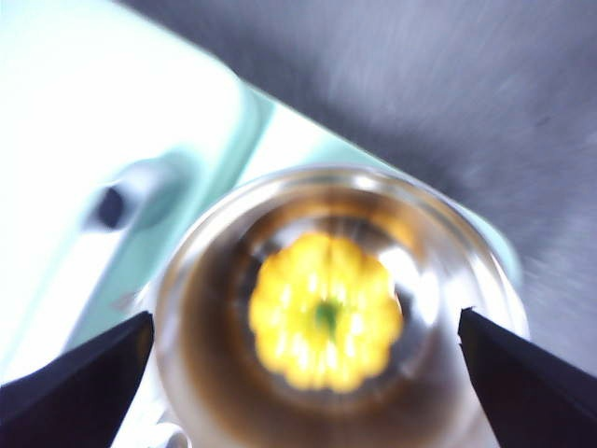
sideways move to the steel bowl seen at (229,401) (centimetres): left: 3.6
wrist cam up-down from the tool axis to the steel bowl seen at (229,401) (centimetres): down: 7.6
the steel bowl seen at (229,401) forward distance from tips along the tool axis (centimetres): 4.8
